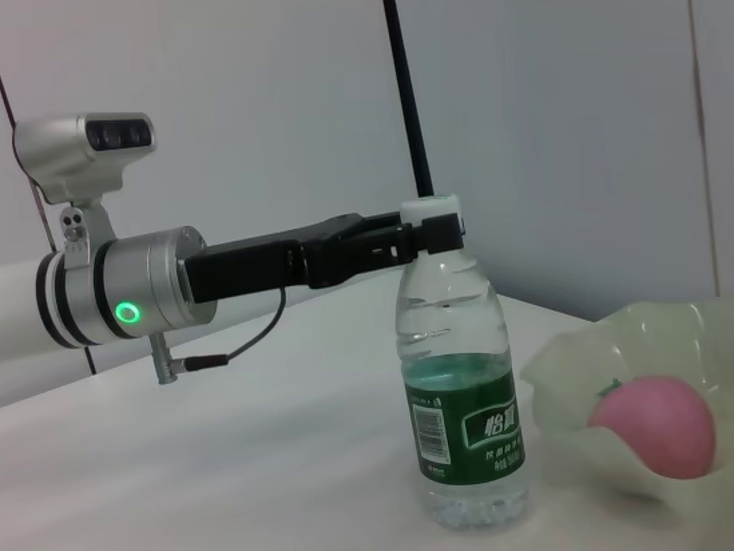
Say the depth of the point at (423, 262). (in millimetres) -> Roughly 411 millimetres from the viewpoint.
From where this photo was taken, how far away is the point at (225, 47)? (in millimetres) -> It's 812 millimetres away.
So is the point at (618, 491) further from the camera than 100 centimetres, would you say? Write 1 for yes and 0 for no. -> 0
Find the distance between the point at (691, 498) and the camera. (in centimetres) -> 38.1 centimetres, roughly.
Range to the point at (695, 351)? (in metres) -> It's 0.529 metres away.
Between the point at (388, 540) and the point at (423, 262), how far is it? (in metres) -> 0.156 metres
